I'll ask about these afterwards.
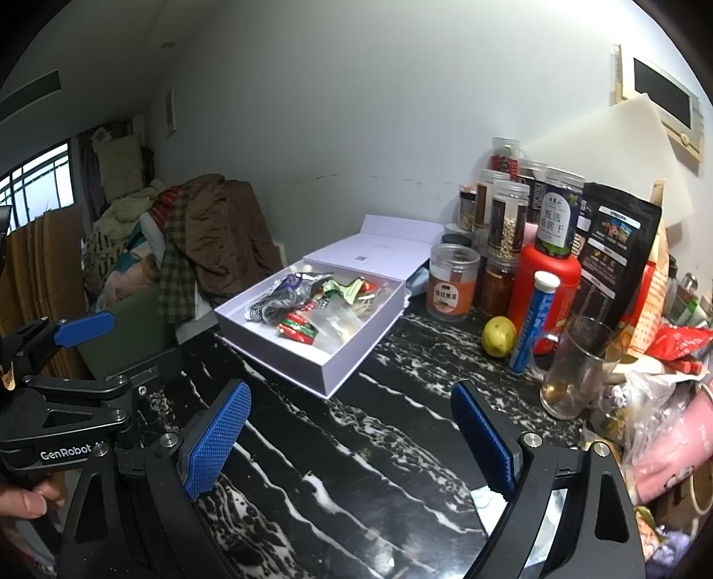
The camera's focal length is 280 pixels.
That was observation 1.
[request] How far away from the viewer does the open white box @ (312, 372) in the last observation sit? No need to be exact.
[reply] ~306 mm
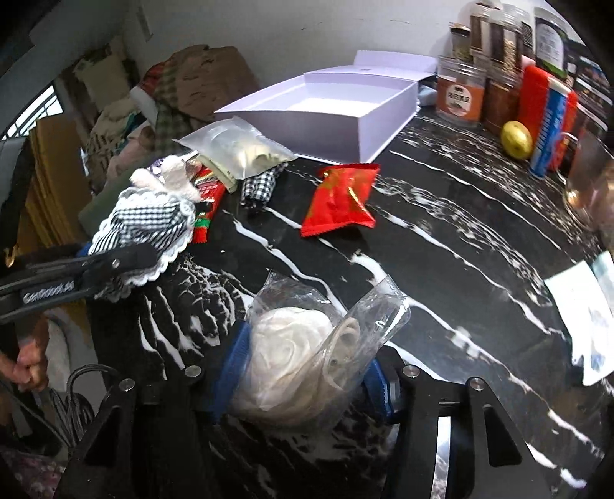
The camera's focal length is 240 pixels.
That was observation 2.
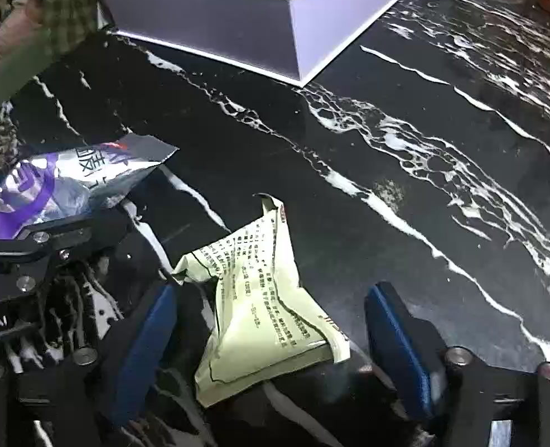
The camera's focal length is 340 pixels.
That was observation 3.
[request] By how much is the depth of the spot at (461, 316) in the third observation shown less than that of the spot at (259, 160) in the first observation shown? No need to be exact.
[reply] 813 mm
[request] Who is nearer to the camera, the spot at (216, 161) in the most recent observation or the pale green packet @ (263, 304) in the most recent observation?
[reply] the pale green packet @ (263, 304) in the most recent observation
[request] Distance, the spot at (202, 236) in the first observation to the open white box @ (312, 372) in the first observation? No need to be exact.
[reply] ~722 mm
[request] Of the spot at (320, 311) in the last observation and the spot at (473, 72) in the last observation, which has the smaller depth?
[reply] the spot at (320, 311) in the last observation
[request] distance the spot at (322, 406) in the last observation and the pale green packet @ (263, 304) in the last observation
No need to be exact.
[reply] ~43 mm
